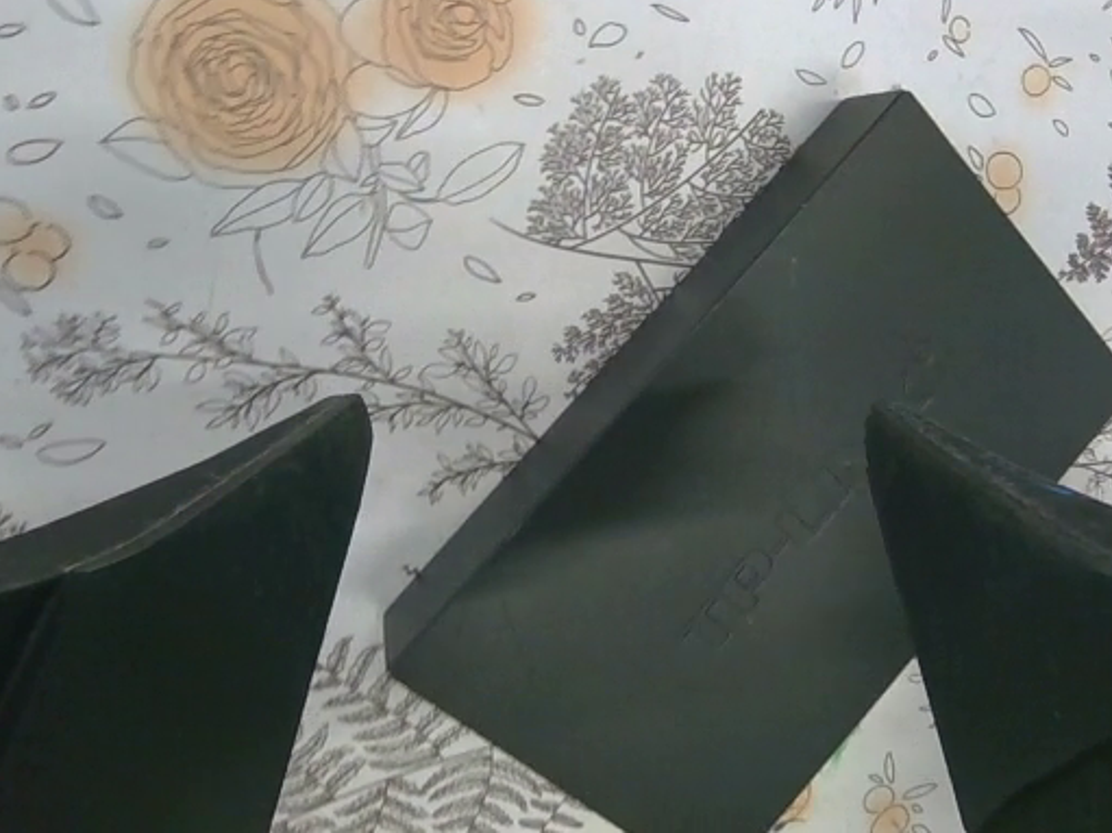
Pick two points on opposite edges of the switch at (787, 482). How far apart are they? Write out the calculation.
True span ≈ 15.7 cm
Edges: (533, 768), (1015, 227)
Apparent span = sqrt((1015 - 533)^2 + (768 - 227)^2) = 725 px
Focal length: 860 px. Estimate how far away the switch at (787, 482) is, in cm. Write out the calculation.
Distance from the camera = focal length * true span / apparent span = 860 * 15.7 / 725 = 18.6 cm
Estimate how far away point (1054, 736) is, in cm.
8.6
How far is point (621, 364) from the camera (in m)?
0.19
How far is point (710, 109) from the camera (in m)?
0.19
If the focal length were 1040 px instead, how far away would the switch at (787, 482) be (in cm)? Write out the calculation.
Distance from the camera = focal length * true span / apparent span = 1040 * 15.7 / 725 = 22.5 cm
